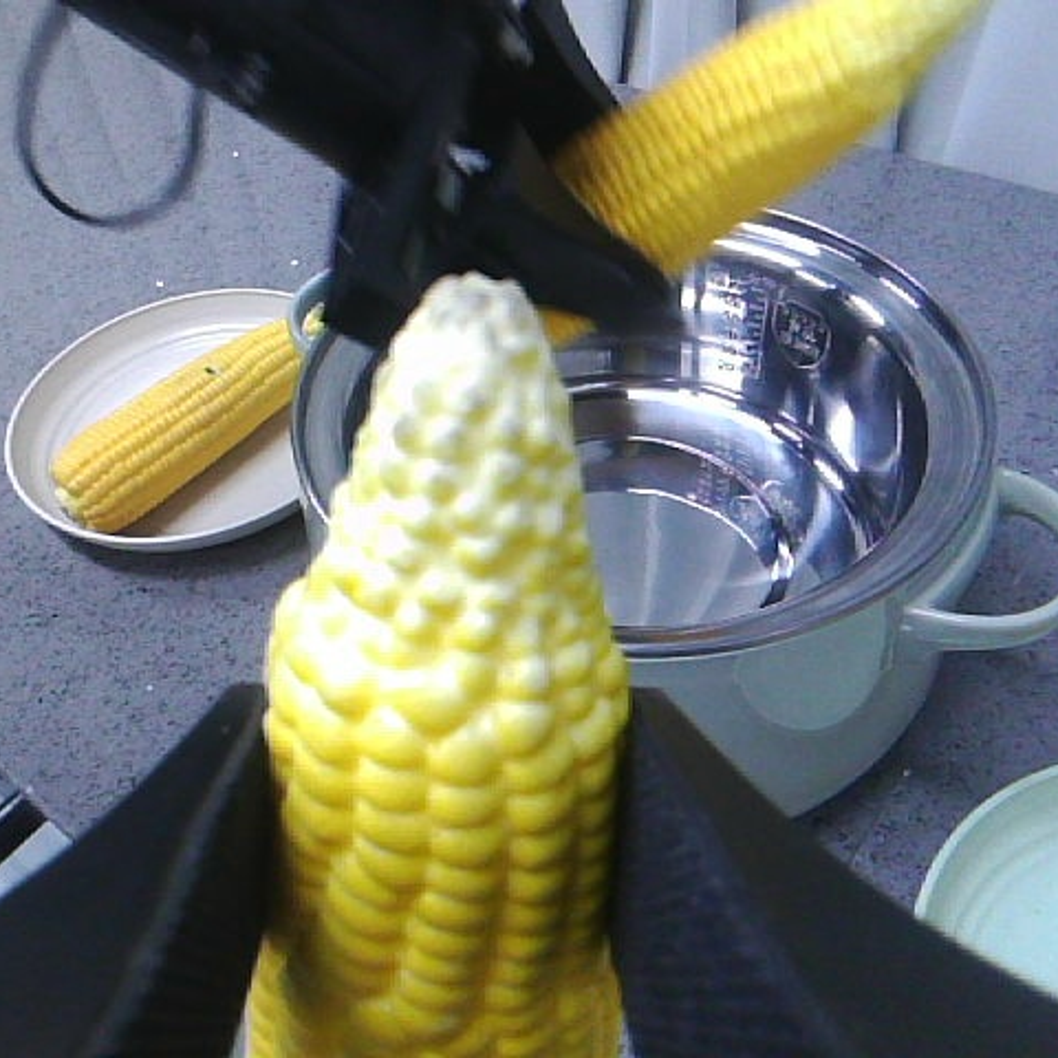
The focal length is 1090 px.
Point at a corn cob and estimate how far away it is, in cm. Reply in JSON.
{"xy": [446, 666], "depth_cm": 9.8}
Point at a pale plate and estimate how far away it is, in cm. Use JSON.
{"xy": [133, 351], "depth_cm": 62.7}
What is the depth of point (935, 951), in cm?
7.2
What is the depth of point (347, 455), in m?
0.385
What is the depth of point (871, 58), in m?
0.255
